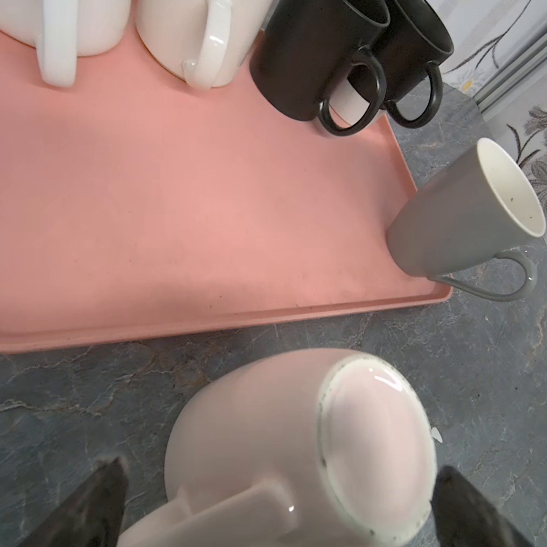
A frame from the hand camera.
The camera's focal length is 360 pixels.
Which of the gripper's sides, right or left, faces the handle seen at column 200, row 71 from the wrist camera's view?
left
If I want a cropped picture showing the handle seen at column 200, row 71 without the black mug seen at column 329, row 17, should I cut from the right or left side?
right
